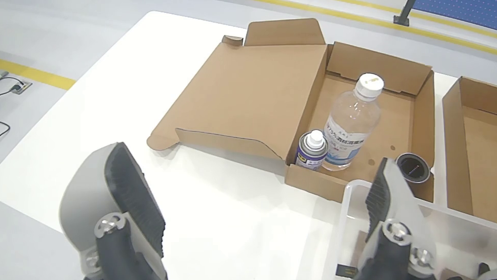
Operator: How wide must the gripper open to fit around the small spray can, in meters?
Robot: 0.041 m
Operator: The small spray can and the carton located at (269, 89): which is further from the camera?
Robot: The carton
